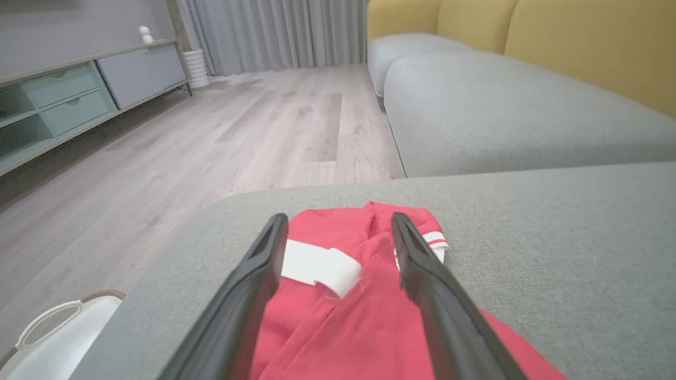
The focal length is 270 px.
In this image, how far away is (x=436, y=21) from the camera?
226.2cm

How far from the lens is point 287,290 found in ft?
0.544

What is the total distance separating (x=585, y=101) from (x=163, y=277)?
894 millimetres

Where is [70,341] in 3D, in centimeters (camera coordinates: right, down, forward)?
(-53.3, 30.1, 48.4)

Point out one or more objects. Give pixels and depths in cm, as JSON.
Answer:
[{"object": "white basket", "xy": [51, 339], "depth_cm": 47.4}, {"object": "garment", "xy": [365, 318], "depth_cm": 15.4}]

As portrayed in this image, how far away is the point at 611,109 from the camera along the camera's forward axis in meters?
0.573

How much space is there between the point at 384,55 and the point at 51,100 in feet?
6.045

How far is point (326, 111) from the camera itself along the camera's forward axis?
181.0 cm

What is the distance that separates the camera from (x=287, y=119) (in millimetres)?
1744

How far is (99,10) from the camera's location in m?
1.894

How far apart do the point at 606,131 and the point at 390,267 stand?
0.624 m

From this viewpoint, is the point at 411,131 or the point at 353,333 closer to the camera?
the point at 353,333

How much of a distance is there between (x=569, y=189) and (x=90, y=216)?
144.8cm

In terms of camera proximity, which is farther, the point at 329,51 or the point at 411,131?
the point at 329,51

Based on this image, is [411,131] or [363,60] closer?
[411,131]

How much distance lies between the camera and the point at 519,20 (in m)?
1.208

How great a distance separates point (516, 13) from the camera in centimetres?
123.5

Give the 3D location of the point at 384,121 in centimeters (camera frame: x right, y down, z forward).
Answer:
(27.7, -40.1, 157.8)
